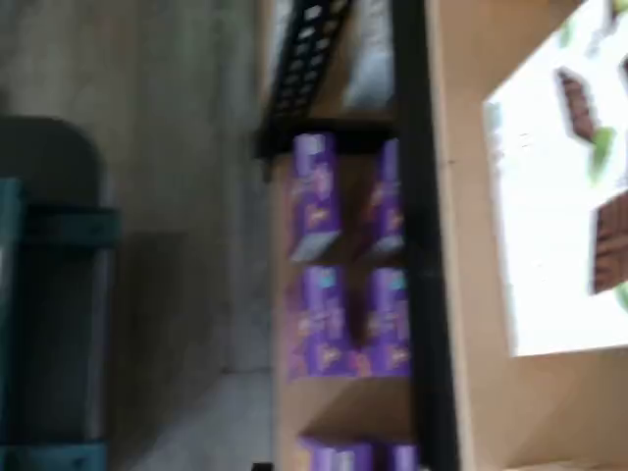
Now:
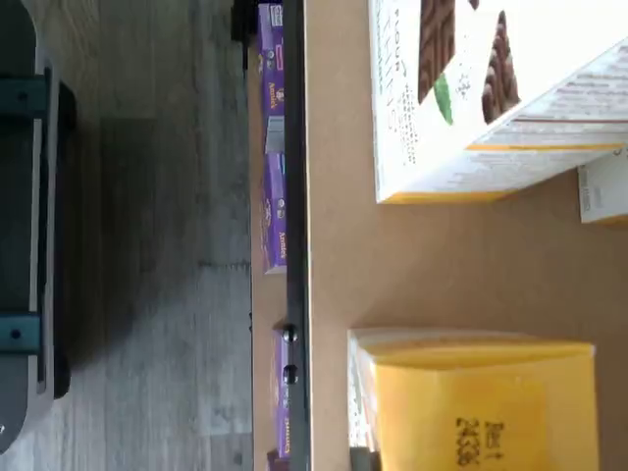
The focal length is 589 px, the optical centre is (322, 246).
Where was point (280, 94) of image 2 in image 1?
[319, 214]
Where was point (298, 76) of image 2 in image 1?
[431, 244]
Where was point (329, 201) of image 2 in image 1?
[477, 357]
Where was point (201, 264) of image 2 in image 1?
[223, 372]
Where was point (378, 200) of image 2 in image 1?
[514, 355]
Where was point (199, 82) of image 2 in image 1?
[222, 197]
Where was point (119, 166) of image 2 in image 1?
[145, 277]
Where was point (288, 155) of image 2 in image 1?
[412, 306]
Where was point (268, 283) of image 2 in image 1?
[296, 389]
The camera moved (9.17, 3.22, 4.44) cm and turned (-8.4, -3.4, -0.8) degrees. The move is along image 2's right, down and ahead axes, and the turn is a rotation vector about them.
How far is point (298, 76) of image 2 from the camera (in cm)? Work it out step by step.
In image 1: (431, 244)
Lens distortion: small
With the camera's turn undone = (431, 244) rotated by (8.4, 3.4, 0.8) degrees = (470, 158)
Parallax in x = 470 - 298 = 172 px
Pixels from centre = 470 - 322 = 148 px
Depth = (focal length × move right - pixels from centre × move ahead) / parallax = (589 × 9.17 - 148 × 4.44) / 172 = (5401.13 - 657.12) / 172 = 4744.01 / 172 = 27.6 cm
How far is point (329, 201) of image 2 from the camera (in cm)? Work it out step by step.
In image 1: (477, 357)
Lens distortion: small
With the camera's turn undone = (477, 357) rotated by (8.4, 3.4, 0.8) degrees = (511, 273)
Parallax in x = 511 - 329 = 182 px
Pixels from centre = 511 - 322 = 189 px
Depth = (focal length × move right - pixels from centre × move ahead) / parallax = (589 × 9.17 - 189 × 4.44) / 182 = (5401.13 - 839.16) / 182 = 4561.97 / 182 = 25.1 cm
